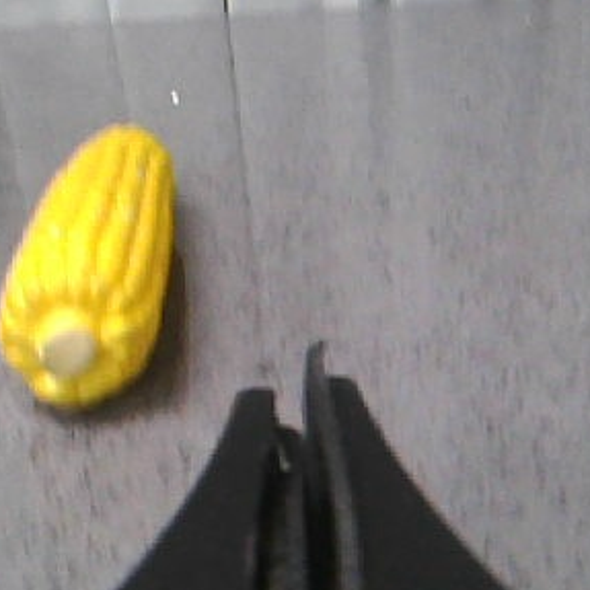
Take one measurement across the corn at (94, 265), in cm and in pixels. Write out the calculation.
Actual size ≈ 4.6 cm
Edges: (20, 248), (166, 282)
Apparent size = √((166 - 20)² + (282 - 248)²) = 150 px
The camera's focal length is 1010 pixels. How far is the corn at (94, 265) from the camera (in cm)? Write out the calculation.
Depth = focal length × actual size / apparent size = 1010 × 4.6 / 150 = 31.0 cm
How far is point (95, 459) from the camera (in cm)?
28.6
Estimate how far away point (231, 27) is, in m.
0.747
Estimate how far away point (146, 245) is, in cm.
32.1
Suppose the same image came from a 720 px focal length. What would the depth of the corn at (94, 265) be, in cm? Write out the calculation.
Depth = focal length × actual size / apparent size = 720 × 4.6 / 150 = 22.1 cm
